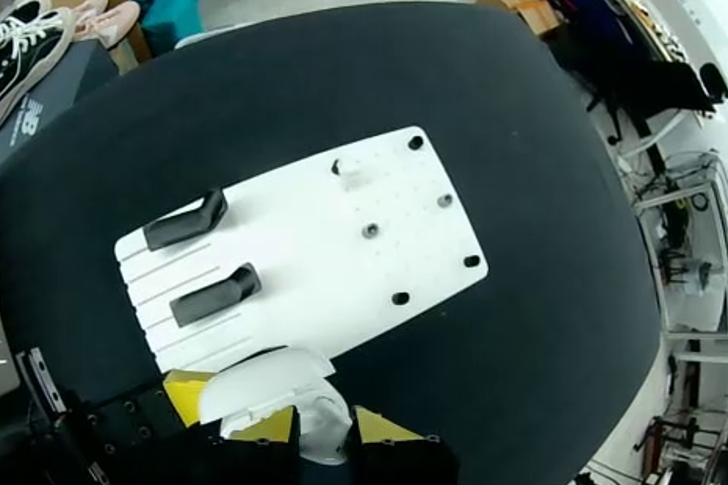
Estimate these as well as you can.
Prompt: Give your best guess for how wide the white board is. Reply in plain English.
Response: The real-world width of the white board is close to 15.7 centimeters.

